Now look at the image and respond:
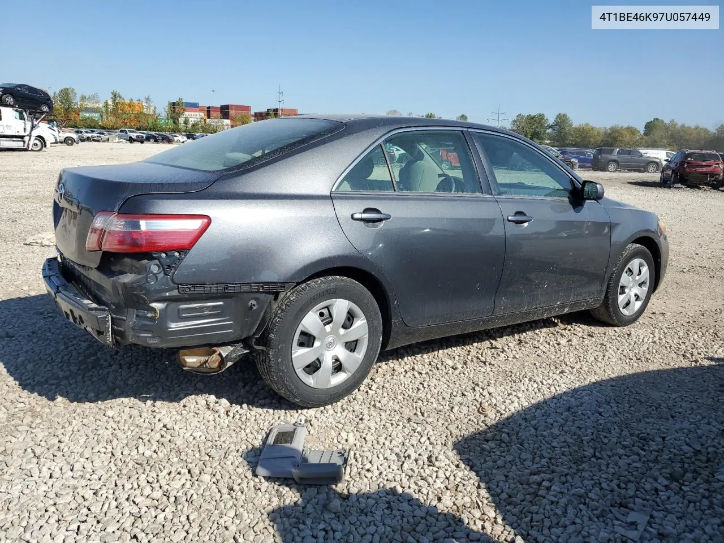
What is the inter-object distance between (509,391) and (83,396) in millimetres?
2668

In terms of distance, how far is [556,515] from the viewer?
2.64m

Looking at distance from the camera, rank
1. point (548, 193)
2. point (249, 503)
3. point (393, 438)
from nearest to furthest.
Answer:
point (249, 503)
point (393, 438)
point (548, 193)

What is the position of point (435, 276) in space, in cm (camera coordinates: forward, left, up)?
(382, -47, -3)

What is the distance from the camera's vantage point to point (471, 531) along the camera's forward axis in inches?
99.9

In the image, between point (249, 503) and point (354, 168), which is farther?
point (354, 168)

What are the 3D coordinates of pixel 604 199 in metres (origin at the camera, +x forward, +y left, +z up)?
(4.96, -2.02, 0.60)

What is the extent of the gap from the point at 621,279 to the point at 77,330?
4.45 m

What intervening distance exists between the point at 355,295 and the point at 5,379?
2.31 m

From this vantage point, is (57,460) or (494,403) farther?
(494,403)

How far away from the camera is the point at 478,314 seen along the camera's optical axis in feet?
13.6

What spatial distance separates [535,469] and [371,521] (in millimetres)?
931

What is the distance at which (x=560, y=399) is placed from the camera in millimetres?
3777

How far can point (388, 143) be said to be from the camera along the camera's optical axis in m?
3.79

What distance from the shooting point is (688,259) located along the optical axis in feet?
28.3

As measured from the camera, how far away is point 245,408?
3.54 m

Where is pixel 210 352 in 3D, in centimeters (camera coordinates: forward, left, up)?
(320, 81, -43)

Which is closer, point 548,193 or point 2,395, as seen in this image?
point 2,395

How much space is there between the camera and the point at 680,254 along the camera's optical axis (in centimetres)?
897

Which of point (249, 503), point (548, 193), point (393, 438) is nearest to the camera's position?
point (249, 503)

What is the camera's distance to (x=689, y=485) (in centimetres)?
285

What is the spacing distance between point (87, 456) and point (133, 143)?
2727 inches

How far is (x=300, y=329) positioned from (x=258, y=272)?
43 centimetres
